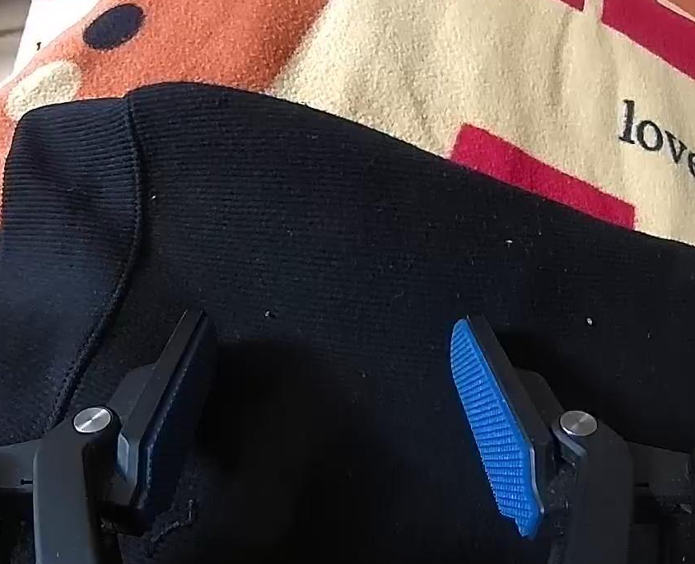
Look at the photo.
<question>From where this photo was taken, how far away is the point at (485, 517)?</question>
<answer>Around 118 mm.</answer>
<question>Could you tell me how far apart the point at (382, 152) and the point at (6, 11) really are?</question>
<answer>Around 1494 mm.</answer>
<question>Tell me the distance from the viewpoint to the point at (450, 30).</question>
<answer>Around 214 mm.</answer>
